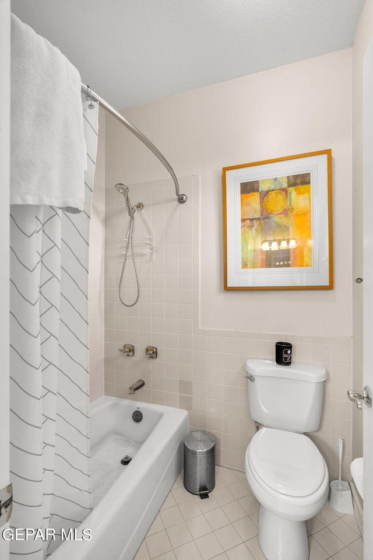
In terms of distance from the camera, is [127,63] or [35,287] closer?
[35,287]

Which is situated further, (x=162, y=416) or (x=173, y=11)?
(x=162, y=416)

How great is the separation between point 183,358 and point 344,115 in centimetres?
180

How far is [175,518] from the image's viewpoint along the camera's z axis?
4.60 feet

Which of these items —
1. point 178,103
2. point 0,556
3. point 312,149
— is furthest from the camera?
point 178,103

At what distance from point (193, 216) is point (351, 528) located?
1.93m

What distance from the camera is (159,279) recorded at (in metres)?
1.96

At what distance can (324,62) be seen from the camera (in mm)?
1596

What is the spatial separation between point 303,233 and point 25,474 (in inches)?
64.6

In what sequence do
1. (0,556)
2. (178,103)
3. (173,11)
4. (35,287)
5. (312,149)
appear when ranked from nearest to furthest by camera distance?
(0,556) < (35,287) < (173,11) < (312,149) < (178,103)

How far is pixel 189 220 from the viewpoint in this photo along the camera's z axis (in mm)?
1886

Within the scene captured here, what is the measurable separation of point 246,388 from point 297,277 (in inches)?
30.5

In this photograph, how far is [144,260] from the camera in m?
2.00

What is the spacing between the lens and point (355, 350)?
1496mm

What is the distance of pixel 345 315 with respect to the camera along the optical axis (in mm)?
1551

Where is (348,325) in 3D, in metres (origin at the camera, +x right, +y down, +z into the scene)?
(0.93, 0.26, 1.54)

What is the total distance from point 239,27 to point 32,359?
6.08 feet

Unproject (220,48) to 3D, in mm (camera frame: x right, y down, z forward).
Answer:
(199, -1351, 1571)

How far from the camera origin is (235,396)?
176 centimetres

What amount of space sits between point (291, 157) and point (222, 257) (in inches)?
28.9

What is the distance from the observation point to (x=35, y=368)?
688 mm

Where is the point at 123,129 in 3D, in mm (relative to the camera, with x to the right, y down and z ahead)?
(-496, -1181, 2107)

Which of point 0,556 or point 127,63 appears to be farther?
point 127,63
